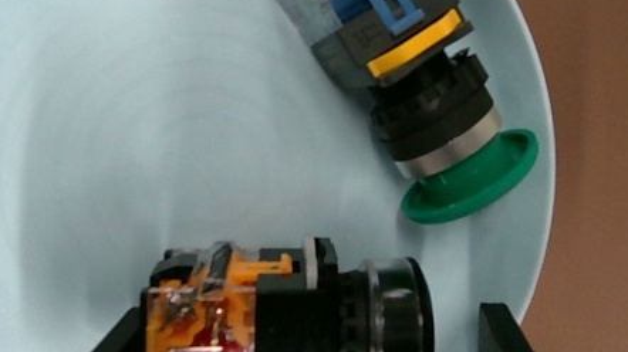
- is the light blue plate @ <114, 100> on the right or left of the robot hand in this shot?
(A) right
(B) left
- (B)
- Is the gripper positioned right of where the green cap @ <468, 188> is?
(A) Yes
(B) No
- (B)
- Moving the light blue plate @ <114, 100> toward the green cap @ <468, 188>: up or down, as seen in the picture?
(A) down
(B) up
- (A)
